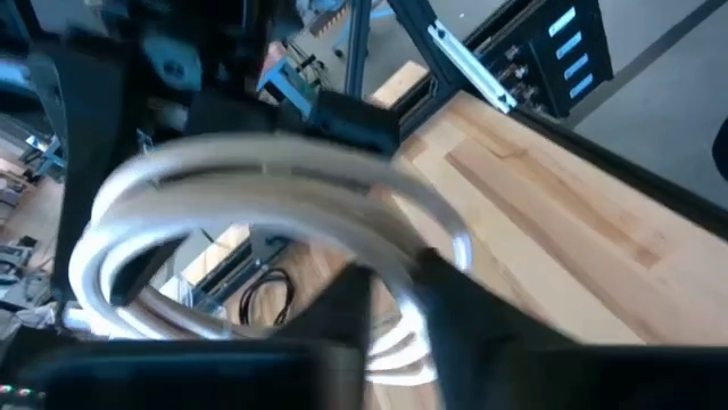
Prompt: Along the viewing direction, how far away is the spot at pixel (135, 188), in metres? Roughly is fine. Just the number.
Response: 0.10

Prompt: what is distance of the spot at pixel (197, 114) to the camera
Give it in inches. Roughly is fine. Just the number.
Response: 5

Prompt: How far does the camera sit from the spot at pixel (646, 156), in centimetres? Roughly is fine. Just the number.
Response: 121

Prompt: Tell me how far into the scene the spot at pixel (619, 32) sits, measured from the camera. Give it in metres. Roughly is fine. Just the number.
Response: 1.56

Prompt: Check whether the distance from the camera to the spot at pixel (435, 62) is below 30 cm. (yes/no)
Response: no

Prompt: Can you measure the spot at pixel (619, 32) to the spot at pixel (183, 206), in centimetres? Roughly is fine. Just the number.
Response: 200

